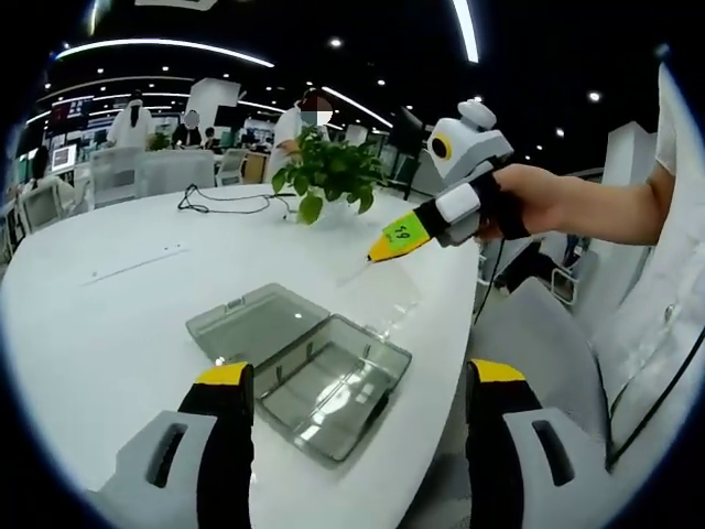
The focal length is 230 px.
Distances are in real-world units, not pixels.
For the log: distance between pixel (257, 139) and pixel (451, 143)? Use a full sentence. A string stretched from pixel (257, 139) to pixel (451, 143) would measure 577.0 centimetres.
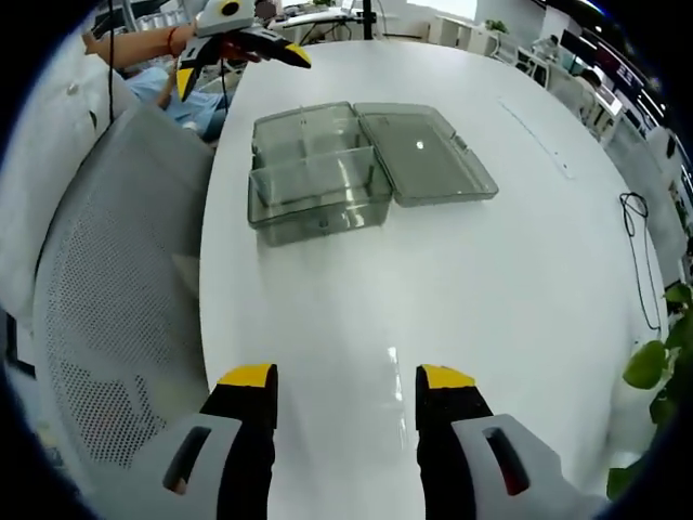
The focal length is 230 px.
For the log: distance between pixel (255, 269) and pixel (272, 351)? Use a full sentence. A string stretched from pixel (255, 269) to pixel (272, 351) would measure 7.5 centimetres.
